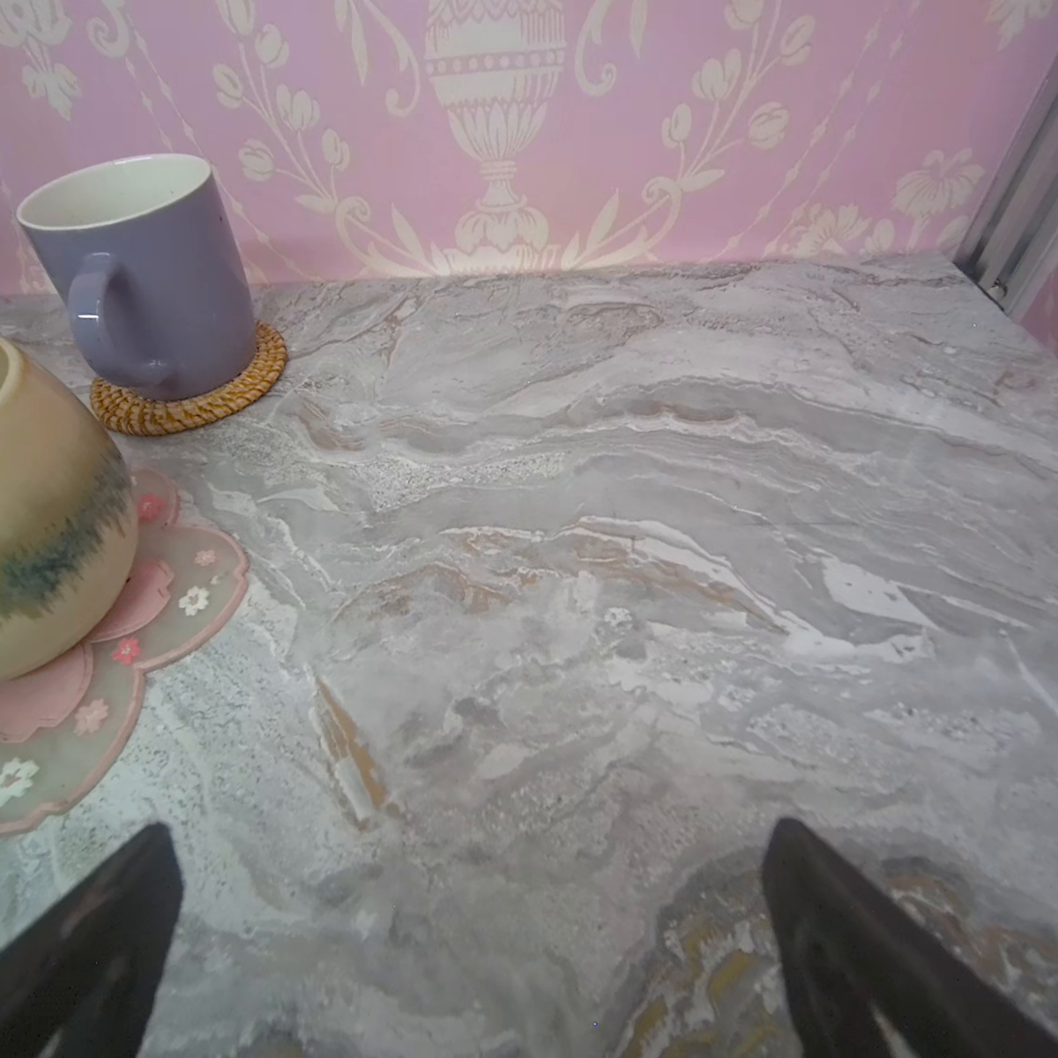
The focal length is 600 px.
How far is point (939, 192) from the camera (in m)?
0.383
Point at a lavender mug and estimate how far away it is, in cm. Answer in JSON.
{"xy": [129, 229], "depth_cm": 25.1}
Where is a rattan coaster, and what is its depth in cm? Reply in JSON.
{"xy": [129, 413], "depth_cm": 31.1}
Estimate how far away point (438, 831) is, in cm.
17.2
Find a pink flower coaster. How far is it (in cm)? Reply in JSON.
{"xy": [11, 747], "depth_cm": 19.5}
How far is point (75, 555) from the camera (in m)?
0.185
